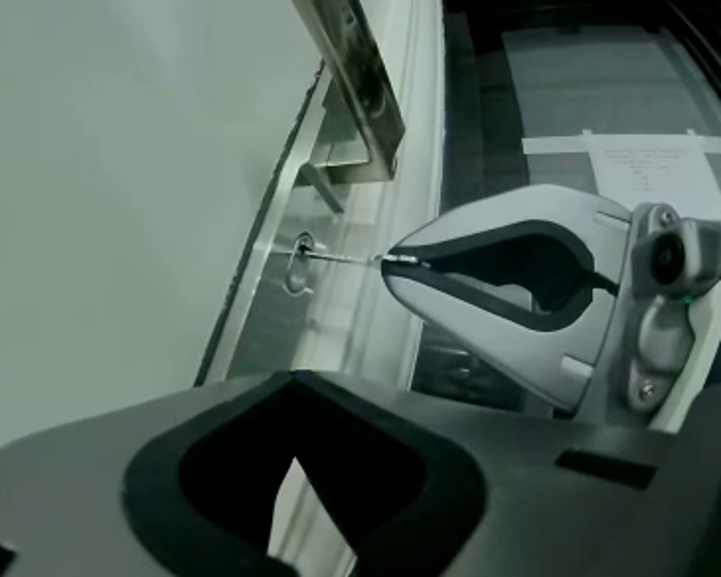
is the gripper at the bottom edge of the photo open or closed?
it looks closed, with its fingertips touching.
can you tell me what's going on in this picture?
a robot gripper is holding a thin metal piece, likely a key, up to the keyhole of a metal plate with a lever handle, while another gripper sits in the foreground.
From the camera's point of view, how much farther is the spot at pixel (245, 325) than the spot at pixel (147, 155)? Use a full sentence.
The extra depth of the spot at pixel (245, 325) over the spot at pixel (147, 155) is 2.3 inches.
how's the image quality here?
it's a bit soft and grainy with a greenish tint, but the main things are still easy to make out.
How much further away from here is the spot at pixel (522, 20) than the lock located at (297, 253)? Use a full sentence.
Along the optical axis, the spot at pixel (522, 20) is offset behind the lock located at (297, 253) by 24.0 inches.
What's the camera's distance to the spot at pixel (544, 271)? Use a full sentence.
From the look of it, the spot at pixel (544, 271) is 5.7 inches from the camera.
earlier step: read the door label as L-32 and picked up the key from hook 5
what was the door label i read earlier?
the door label was L-32.
